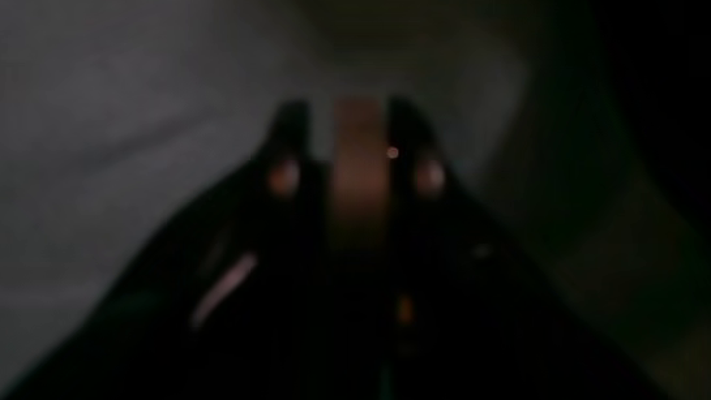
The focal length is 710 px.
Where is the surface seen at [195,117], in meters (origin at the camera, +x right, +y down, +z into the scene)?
(-0.027, -0.014, 0.118)

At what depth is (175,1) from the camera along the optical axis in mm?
120

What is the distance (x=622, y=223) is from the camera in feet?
0.398

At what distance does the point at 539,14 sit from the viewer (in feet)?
0.408

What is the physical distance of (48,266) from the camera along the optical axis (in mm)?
113

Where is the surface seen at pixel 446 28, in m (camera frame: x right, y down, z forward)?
(0.016, -0.030, 0.123)

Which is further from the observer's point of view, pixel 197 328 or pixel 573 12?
pixel 573 12

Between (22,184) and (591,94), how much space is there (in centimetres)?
9.6

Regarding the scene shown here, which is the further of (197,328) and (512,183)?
(512,183)

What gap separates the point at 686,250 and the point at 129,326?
0.095 metres

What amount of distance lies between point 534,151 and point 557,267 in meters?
0.020

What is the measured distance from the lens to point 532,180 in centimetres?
12.1

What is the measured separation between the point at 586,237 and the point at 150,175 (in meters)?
0.074

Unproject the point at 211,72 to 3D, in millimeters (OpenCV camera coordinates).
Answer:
(-24, -21, 119)

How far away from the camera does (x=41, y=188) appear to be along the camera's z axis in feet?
0.377

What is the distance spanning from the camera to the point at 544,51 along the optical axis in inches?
4.86

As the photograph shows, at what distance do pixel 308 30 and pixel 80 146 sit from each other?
4.2cm

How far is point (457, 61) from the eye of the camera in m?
0.122

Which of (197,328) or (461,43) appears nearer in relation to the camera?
(197,328)

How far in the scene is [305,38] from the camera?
121 mm

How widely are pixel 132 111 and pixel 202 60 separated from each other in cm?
1.4
